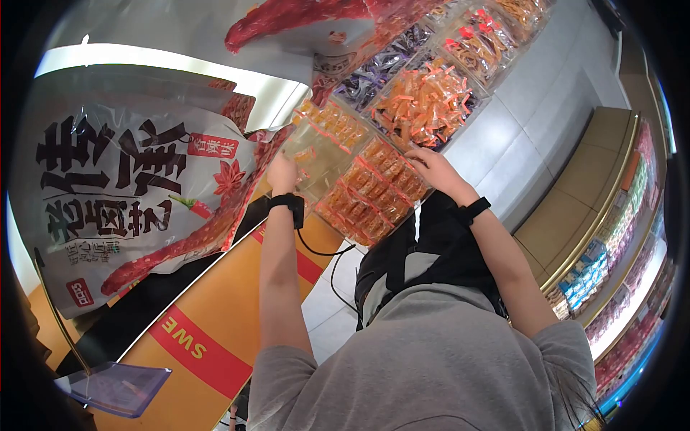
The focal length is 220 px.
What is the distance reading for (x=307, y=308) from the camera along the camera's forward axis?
179.2 cm

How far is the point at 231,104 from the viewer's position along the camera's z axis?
217mm

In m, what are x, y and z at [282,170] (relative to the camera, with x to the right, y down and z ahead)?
(-0.128, -0.079, 0.437)

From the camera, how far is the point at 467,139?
101.5cm

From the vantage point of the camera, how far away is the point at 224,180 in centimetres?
18.0

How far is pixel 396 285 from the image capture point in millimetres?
351

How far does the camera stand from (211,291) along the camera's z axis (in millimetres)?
283

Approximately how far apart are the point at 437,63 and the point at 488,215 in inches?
14.59

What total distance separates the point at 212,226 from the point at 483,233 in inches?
15.07

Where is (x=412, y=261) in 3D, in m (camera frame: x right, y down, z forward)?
(0.124, 0.095, 0.386)

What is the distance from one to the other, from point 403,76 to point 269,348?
548 mm

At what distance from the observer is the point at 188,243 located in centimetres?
18.6

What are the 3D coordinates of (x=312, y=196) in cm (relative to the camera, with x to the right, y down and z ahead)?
(-9.8, -3.9, 67.7)

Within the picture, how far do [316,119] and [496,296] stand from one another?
0.529 metres

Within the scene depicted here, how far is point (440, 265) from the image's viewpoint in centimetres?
34.7

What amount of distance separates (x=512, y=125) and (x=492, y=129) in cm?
14.1

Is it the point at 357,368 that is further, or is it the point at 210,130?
the point at 357,368

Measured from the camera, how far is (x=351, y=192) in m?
0.572

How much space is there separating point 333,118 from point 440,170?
0.272m
